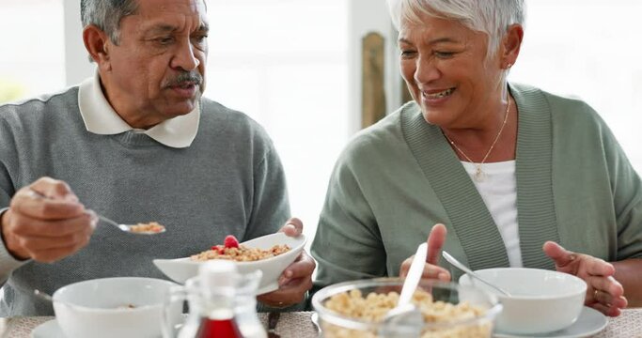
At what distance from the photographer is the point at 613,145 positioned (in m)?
2.04

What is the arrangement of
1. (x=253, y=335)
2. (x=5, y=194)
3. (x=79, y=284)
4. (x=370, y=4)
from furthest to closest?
(x=370, y=4) → (x=5, y=194) → (x=79, y=284) → (x=253, y=335)

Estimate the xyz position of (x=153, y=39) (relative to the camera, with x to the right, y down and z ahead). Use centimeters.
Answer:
(-36, -28, 191)

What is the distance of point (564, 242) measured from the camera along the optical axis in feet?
6.26

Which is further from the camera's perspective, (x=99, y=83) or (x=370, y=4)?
(x=370, y=4)

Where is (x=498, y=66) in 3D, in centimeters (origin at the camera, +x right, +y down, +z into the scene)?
(40, -23, 198)

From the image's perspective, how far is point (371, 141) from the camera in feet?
6.63

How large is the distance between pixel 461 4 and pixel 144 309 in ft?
3.11

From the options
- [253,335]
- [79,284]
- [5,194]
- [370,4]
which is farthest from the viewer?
[370,4]

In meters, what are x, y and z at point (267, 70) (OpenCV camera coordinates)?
(-0.21, -0.38, 3.45)

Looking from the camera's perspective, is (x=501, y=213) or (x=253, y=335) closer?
(x=253, y=335)

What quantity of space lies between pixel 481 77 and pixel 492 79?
4 centimetres

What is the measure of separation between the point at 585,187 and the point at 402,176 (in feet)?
1.33

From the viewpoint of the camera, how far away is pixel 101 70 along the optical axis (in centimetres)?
202

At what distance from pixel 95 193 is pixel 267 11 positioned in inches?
63.7

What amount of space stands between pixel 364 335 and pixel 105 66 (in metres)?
1.12

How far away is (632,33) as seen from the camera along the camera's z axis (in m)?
3.37

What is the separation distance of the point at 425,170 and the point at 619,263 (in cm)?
46

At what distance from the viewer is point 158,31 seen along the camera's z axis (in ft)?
6.22

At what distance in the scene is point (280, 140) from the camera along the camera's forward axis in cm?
354

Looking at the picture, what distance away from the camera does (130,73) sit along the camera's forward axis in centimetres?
193

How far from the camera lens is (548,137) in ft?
6.63

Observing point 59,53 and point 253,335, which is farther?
point 59,53
